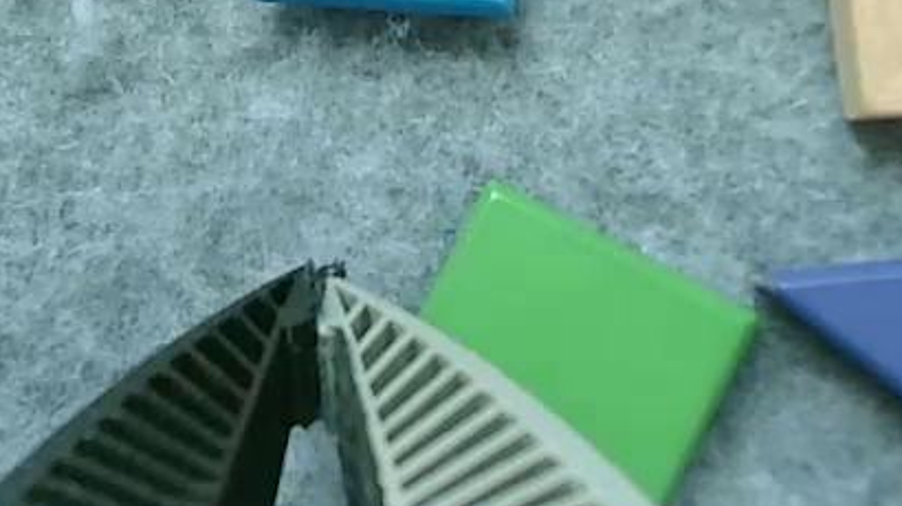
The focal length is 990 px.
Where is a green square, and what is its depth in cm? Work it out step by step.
Location: (592, 335)
Edge pixels: (440, 269), (713, 410)
Size in pixels = √((713 - 440)² + (410 - 269)²) = 307 px
True size ≈ 3.6 cm
Distance from the camera = focal length · true size / size in pixels = 990 · 3.6 / 307 = 11.6 cm
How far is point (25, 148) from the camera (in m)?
0.142
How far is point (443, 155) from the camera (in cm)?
13.2
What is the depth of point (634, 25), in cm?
12.8
